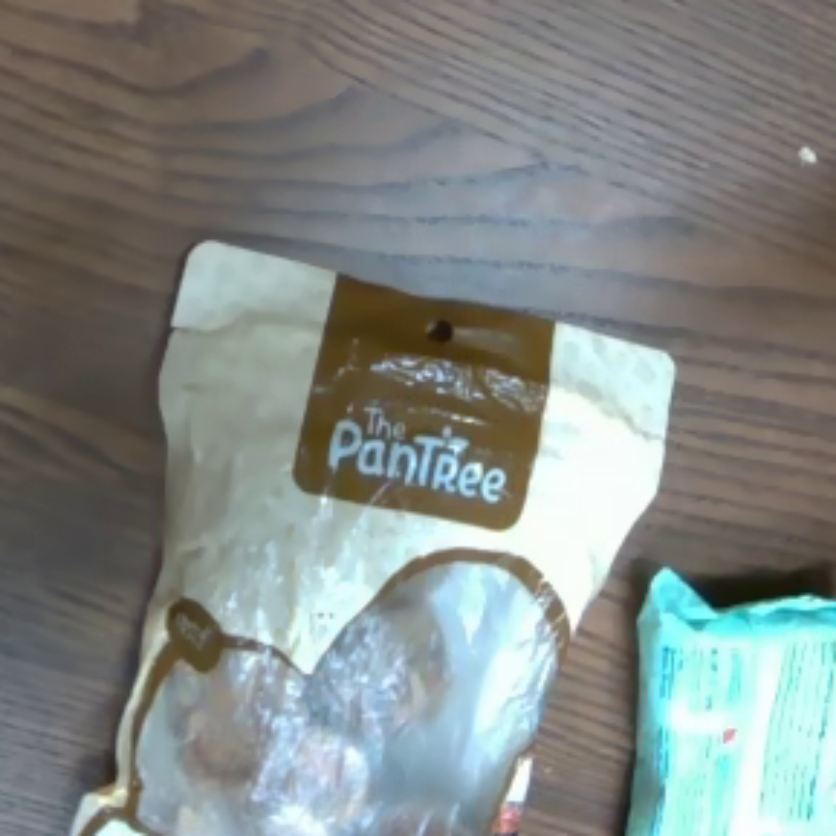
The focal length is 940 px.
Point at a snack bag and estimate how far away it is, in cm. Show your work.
Position in the image: (418, 438)
Opposite edges: (166, 544), (578, 624)
Span in the image = sqrt((578 - 166)^2 + (624 - 544)^2) = 420 px
Real span ≈ 12.7 cm
Distance = focal length * real span / span in the image = 940 * 12.7 / 420 = 28.4 cm
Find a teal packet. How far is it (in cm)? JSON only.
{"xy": [750, 669], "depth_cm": 28.8}
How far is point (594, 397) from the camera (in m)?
0.287
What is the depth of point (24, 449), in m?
0.285
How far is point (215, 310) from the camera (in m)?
0.275
